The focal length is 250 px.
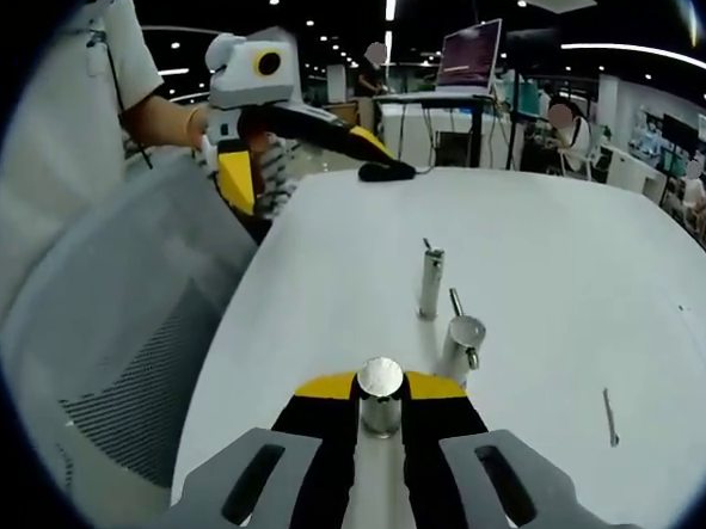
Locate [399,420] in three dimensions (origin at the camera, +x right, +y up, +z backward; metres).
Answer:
(0.024, -0.088, -0.122)

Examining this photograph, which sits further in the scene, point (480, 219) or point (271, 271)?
point (480, 219)

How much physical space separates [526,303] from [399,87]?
5081 mm

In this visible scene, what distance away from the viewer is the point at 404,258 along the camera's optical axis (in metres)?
0.268

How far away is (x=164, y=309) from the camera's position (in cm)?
18.8

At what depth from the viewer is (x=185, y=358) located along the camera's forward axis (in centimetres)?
18.7

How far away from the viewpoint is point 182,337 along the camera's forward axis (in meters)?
0.193

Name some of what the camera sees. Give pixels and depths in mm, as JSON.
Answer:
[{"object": "bare pin", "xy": [382, 382], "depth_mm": 102}]

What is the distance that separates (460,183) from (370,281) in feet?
1.035

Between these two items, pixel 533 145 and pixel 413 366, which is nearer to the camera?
pixel 413 366

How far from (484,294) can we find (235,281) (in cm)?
26.7

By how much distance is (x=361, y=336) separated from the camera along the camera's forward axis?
195 millimetres

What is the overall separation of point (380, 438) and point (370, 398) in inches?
2.21

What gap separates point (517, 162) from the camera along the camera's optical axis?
171.5 centimetres

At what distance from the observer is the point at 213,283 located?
0.247 meters

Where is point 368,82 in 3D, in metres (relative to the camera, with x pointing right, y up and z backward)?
(0.151, 2.392, -2.717)

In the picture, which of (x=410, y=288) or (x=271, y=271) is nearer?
(x=410, y=288)

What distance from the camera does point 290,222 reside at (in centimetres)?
36.2
